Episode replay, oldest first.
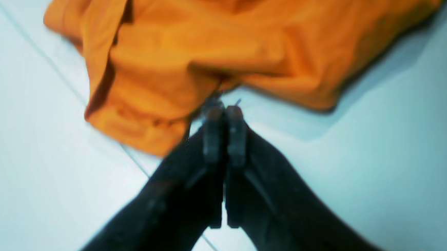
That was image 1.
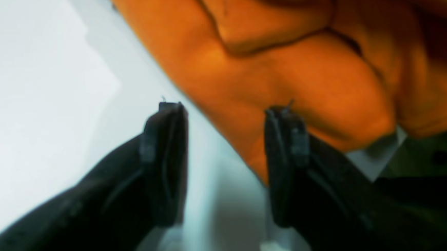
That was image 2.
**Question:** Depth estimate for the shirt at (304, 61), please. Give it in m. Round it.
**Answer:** 0.11

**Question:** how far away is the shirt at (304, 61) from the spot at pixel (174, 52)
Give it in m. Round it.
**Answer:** 0.05

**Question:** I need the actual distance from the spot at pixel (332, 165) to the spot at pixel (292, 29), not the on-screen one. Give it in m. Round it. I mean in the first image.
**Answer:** 0.12

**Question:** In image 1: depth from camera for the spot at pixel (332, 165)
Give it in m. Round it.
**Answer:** 0.24

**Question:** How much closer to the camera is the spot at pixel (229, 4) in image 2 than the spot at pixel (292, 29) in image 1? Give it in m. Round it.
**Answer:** 0.13

